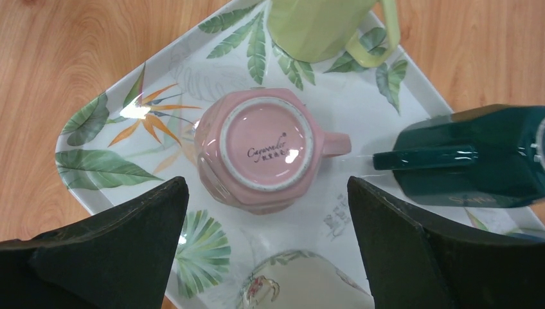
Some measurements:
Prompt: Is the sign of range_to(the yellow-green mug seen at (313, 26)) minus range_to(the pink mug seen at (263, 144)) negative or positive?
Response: positive

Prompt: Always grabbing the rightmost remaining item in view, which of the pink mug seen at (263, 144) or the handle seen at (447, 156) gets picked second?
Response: the pink mug

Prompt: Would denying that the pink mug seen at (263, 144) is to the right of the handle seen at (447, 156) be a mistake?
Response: no

